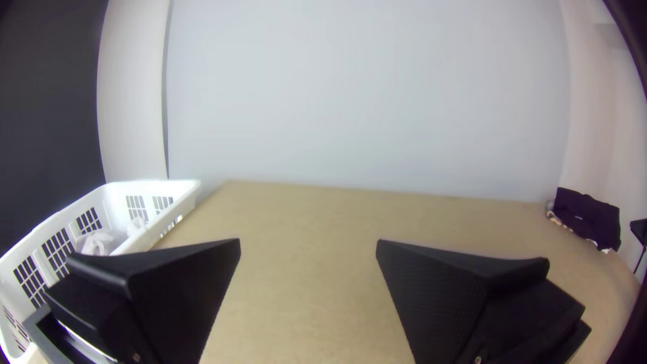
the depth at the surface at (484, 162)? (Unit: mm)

I'd estimate 667 millimeters.

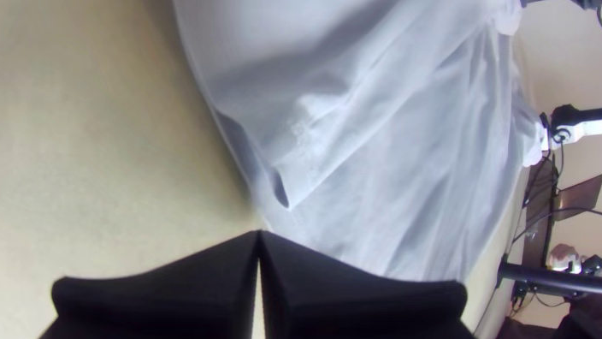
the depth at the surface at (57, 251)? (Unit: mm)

I'd estimate 75 millimeters.

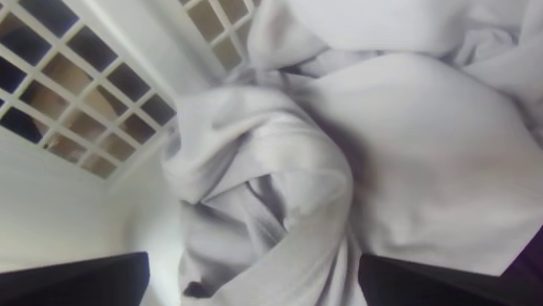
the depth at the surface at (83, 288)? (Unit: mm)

I'd estimate 66 millimeters.

